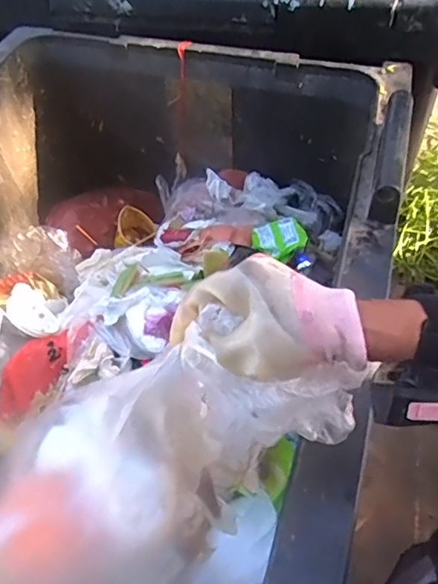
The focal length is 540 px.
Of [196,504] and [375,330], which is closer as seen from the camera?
[375,330]

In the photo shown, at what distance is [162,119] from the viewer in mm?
1045

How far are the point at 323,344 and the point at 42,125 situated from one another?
0.951 m

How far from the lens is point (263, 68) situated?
909 mm

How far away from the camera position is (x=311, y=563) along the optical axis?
45.7 cm

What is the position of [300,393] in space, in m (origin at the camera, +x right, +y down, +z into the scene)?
(0.057, 0.071, 0.390)

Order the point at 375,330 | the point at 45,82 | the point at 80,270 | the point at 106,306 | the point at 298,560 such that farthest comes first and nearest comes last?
the point at 45,82 > the point at 80,270 > the point at 106,306 > the point at 298,560 > the point at 375,330

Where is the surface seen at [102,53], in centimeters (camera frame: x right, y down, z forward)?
(-21.8, -44.7, 97.3)

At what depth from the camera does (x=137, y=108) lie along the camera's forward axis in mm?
1045

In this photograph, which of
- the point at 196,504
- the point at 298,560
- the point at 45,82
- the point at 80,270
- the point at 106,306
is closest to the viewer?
the point at 298,560

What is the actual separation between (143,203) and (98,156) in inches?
5.74

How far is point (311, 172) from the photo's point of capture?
3.367ft

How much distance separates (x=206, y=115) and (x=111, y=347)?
18.52 inches

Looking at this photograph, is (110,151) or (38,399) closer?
(38,399)

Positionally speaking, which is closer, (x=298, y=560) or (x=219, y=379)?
(x=219, y=379)

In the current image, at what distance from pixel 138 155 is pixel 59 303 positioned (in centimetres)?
39.0

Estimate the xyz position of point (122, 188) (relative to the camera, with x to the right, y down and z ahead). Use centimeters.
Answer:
(-22.0, -23.5, 120.2)

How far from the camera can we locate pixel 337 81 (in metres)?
0.881

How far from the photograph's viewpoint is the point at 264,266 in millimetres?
399

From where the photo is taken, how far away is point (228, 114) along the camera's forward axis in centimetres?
97.9

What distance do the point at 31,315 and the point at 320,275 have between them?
530mm

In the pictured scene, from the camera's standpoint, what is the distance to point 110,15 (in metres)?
1.030

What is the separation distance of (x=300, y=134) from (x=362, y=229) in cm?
37.4
